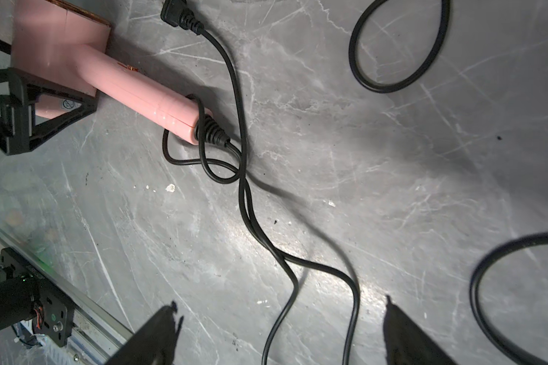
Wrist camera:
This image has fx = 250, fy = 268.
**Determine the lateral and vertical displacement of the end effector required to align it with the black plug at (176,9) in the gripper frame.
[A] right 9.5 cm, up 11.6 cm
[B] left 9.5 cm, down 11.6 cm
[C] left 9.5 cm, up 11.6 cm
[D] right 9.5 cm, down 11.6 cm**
[C]

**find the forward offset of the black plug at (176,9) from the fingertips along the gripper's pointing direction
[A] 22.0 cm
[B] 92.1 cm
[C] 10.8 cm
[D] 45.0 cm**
[A]

